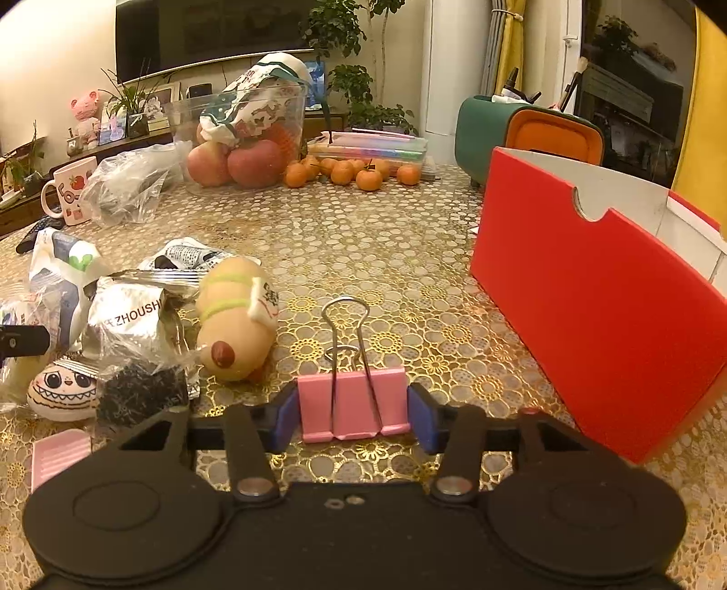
the spot at pixel [185, 310] camera range (metres)	0.230
farther one between the spot at pixel [193, 208] and the spot at pixel [305, 40]	spot at pixel [305, 40]
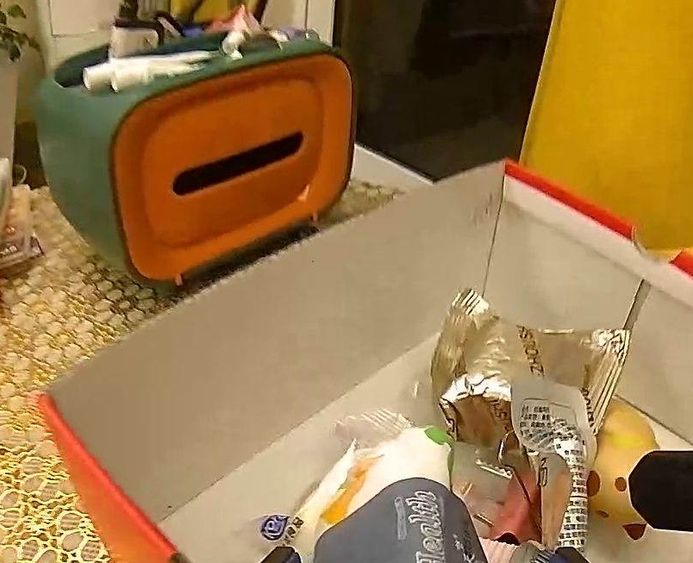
the spot at pixel [1, 109] camera range (metres)	1.411
farther one between the spot at pixel [571, 37] and the spot at pixel [538, 293]	spot at pixel [571, 37]
